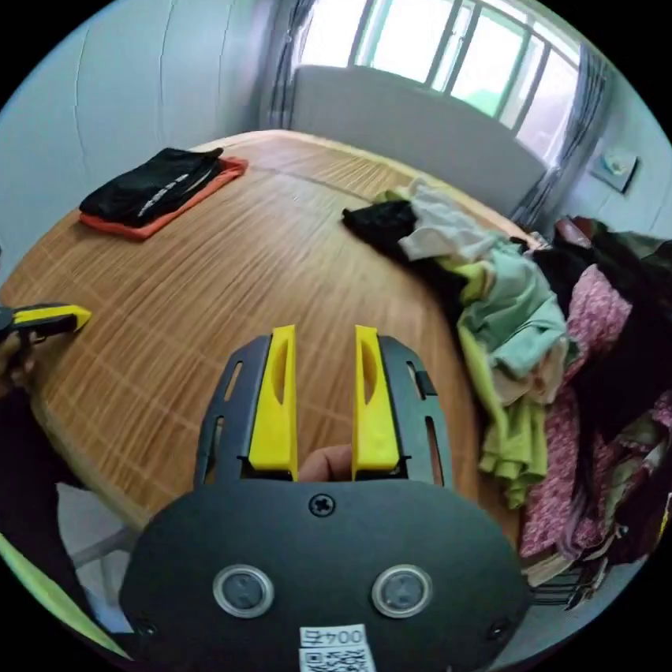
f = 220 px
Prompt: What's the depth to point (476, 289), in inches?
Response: Approx. 12.4 in.

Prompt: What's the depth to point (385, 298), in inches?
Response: Approx. 14.1 in.

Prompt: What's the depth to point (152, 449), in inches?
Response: Approx. 6.5 in.

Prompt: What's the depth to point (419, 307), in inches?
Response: Approx. 14.5 in.

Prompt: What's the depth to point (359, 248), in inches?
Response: Approx. 16.6 in.

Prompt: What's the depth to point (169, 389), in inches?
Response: Approx. 8.0 in.

